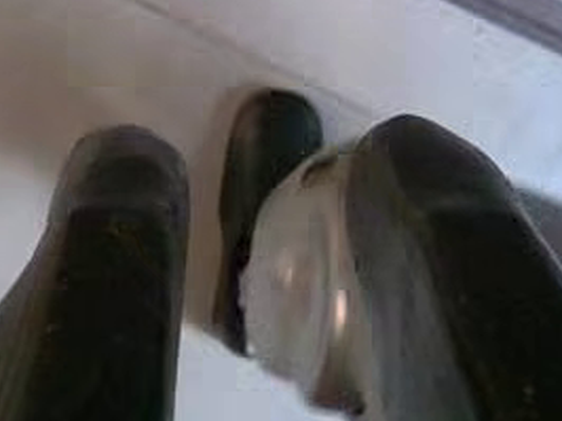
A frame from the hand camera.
sensor-to-point (556,121) distance = 625 mm
estimated depth of point (75,343) = 61 mm
point (26,299) z-depth = 66 mm
depth of point (391,172) = 88 mm
point (379,100) camera range = 609 mm
point (556,121) → point (379,100) length = 128 mm
closer one (point (372,381), point (467,278)) = point (467,278)
